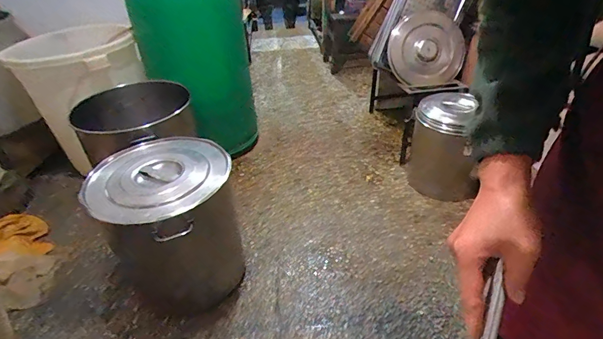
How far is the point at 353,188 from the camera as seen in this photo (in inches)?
71.18

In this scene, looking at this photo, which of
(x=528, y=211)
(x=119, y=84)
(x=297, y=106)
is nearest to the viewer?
(x=528, y=211)

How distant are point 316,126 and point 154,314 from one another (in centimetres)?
145.7

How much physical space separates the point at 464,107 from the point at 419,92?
0.962ft

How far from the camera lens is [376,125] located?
2.246 metres

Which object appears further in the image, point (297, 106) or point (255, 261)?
point (297, 106)

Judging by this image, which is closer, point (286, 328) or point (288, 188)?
point (286, 328)

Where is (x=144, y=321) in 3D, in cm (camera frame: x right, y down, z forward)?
(-57.3, 55.3, 131.8)

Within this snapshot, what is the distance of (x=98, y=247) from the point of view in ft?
5.147

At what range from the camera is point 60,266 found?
147.2 cm

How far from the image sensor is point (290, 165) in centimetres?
196.8

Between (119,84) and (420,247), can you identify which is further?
(119,84)

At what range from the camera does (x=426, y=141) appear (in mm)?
1762

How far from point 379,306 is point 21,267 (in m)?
1.406

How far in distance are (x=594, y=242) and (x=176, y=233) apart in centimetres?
91.4

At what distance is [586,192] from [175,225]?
2.976 ft

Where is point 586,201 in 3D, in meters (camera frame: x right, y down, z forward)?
(0.351, 0.040, 0.447)

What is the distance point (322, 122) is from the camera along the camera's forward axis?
7.903 feet

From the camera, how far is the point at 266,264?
144.4 centimetres

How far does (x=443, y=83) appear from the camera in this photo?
186.4 cm

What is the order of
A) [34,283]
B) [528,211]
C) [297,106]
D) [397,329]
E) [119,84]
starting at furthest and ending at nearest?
[297,106], [119,84], [34,283], [397,329], [528,211]

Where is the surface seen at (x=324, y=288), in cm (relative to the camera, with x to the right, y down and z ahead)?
(8.5, 44.1, 134.2)

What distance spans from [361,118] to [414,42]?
2.049 feet
